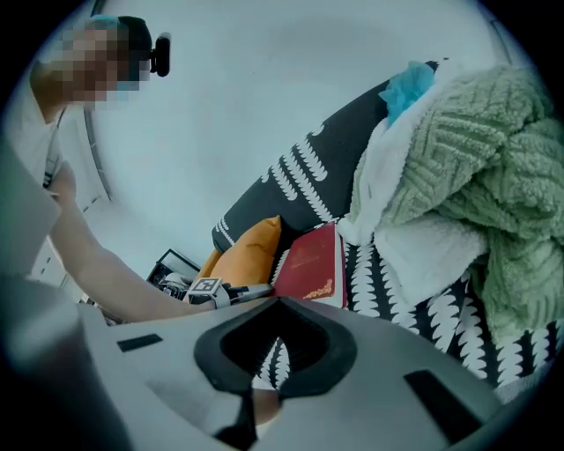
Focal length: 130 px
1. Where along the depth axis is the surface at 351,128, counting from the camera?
It's roughly 11.6 inches from the lens.
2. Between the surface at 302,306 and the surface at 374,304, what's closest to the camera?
It looks like the surface at 302,306 is nearer.
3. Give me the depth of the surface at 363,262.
The surface at 363,262 sits about 10.1 inches away.
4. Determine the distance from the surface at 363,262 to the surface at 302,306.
Roughly 9.2 inches.
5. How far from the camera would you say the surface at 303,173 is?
Around 16.9 inches.
